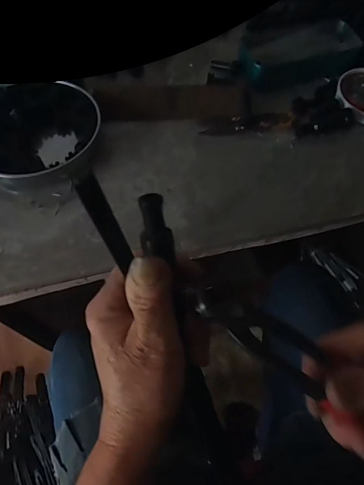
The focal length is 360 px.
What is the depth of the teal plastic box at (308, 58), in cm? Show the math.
Edge pixels: (240, 64), (362, 43)
True size ≈ 16.2 cm
Size in the image = √((362 − 240)² + (64 − 43)²) = 124 px
Distance from the camera = focal length × true size / size in the image = 360 × 16.2 / 124 = 47.0 cm
